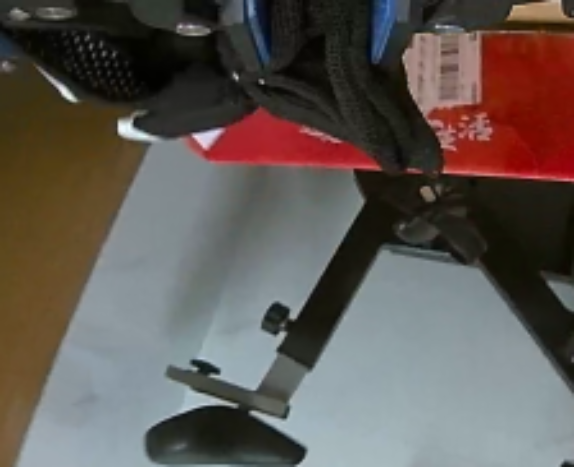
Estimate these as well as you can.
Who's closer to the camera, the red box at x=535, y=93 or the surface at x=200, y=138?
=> red box at x=535, y=93
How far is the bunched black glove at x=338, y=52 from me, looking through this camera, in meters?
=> 0.136
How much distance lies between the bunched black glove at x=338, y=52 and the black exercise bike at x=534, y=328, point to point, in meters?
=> 0.926
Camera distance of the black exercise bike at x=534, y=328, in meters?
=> 0.959
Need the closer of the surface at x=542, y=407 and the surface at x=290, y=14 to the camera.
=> surface at x=290, y=14
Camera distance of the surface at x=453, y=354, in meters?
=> 1.227
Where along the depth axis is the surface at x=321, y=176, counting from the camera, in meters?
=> 1.432
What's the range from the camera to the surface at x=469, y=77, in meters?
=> 0.398
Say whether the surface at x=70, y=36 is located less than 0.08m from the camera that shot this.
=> no
